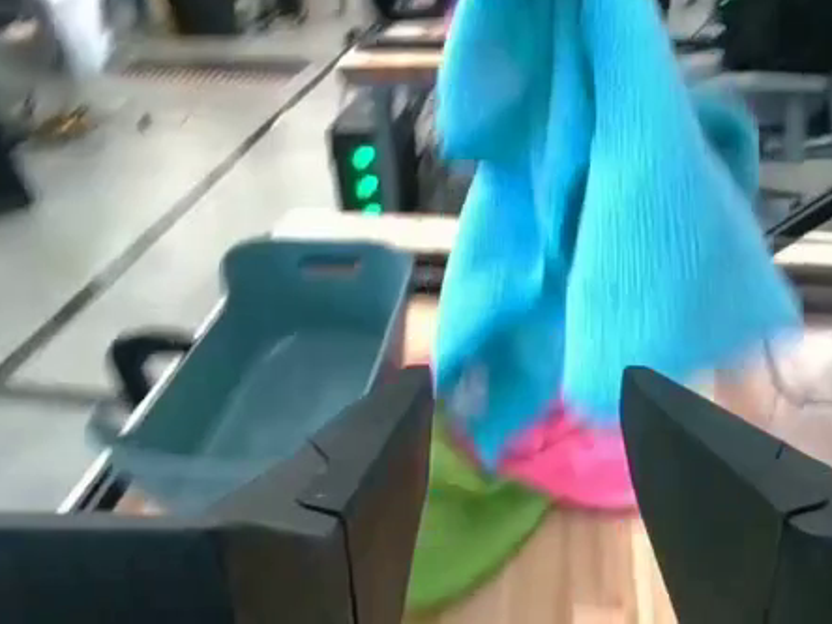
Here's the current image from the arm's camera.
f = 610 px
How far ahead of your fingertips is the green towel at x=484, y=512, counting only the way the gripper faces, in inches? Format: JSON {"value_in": 11.0}
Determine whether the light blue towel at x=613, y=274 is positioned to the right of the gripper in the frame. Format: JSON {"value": true}
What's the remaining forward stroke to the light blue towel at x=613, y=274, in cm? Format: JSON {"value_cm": 4.9}
